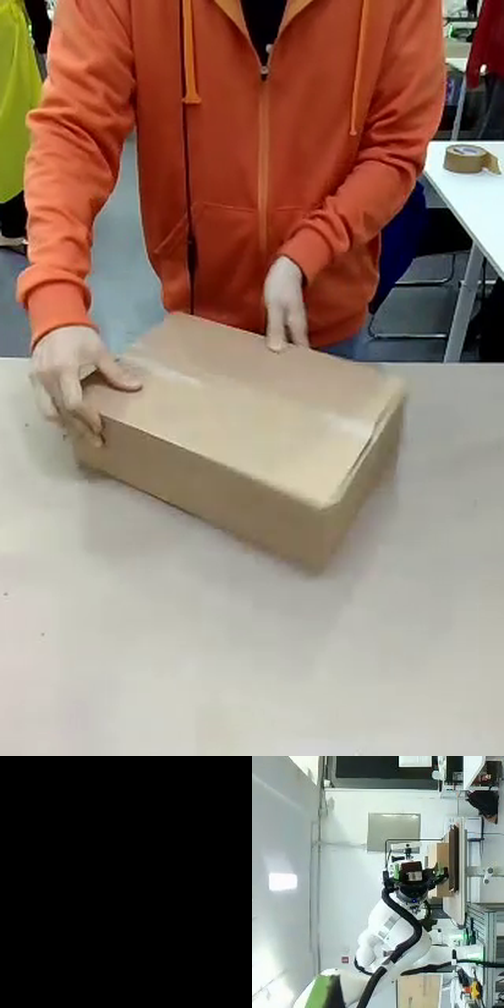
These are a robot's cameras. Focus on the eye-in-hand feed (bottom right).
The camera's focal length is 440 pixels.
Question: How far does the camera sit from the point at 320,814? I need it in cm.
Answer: I'd estimate 559.0cm.

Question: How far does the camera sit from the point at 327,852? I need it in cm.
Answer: I'd estimate 560.0cm.

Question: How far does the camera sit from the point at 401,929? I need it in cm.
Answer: I'd estimate 105.6cm.

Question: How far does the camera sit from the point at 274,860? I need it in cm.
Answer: I'd estimate 422.4cm.

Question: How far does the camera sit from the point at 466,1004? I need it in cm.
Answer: I'd estimate 281.7cm.

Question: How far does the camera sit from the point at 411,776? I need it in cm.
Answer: I'd estimate 556.0cm.

